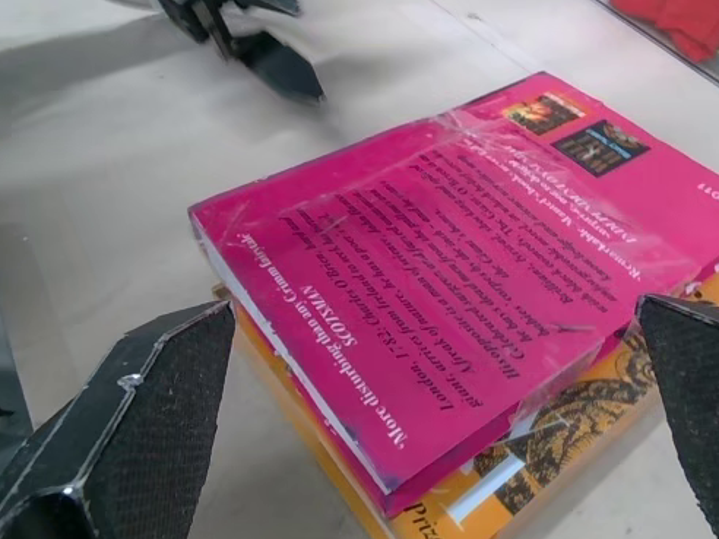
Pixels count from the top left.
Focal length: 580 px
Input: Length of the straight line joining the yellow book at (x=563, y=473) and the surface at (x=329, y=278)?
Output: 11.7 cm
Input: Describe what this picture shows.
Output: A pink book lies face down on top of a yellow-orange book on a pale surface, with black gripper jaws on either side and another dark gripper-like tool in the background.
Input: Guess how far the surface at (x=329, y=278) is from the lens.
Output: 23.2 cm
Input: Let me know the depth of the yellow book at (x=563, y=473).
Output: 21.6 cm
Input: Taking the surface at (x=113, y=240) as the closer one, how much farther is the surface at (x=501, y=62)?
Output: 12.2 cm
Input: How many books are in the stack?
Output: There are two books in the stack.
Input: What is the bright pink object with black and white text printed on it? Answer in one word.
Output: Book
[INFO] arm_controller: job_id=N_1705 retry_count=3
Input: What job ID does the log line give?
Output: The job ID is N_1705.
